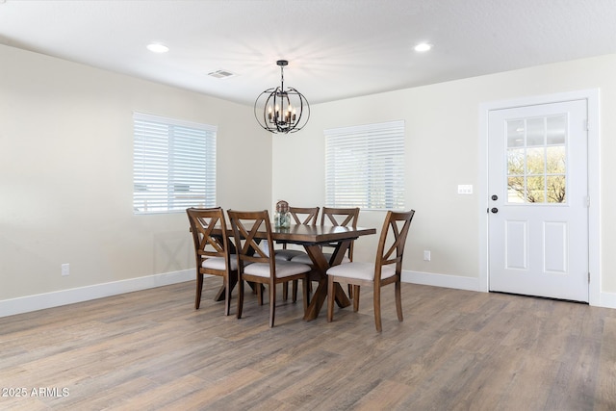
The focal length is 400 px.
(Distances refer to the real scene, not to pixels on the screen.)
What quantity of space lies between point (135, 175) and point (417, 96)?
11.7 feet

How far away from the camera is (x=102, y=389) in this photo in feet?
7.13

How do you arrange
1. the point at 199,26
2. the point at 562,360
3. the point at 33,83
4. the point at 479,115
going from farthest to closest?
1. the point at 479,115
2. the point at 33,83
3. the point at 199,26
4. the point at 562,360

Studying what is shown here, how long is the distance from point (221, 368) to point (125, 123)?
322 cm

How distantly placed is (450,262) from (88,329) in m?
3.84

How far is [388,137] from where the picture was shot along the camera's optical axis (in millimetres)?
5277

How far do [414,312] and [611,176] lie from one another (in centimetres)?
233

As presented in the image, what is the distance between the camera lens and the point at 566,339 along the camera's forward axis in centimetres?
296

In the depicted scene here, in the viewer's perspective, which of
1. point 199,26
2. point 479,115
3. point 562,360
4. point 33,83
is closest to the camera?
point 562,360

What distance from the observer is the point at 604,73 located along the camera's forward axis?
3869mm

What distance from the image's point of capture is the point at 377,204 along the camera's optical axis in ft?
17.7

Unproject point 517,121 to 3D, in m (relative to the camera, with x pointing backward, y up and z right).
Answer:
(-4.37, 0.92, 2.31)

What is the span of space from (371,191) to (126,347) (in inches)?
143

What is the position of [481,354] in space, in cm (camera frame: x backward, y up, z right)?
(-265, -100, 116)

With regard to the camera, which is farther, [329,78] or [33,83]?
[329,78]

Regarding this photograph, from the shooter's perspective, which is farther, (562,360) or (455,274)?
(455,274)

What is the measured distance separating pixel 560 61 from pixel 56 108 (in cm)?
508

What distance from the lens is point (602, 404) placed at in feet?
6.57

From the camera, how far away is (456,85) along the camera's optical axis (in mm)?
4715

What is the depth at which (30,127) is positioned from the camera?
3.75m

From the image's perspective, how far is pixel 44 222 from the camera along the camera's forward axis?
12.6ft

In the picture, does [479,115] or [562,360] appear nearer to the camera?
[562,360]

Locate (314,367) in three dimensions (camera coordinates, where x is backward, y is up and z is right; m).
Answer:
(-2.45, -1.00, 0.04)
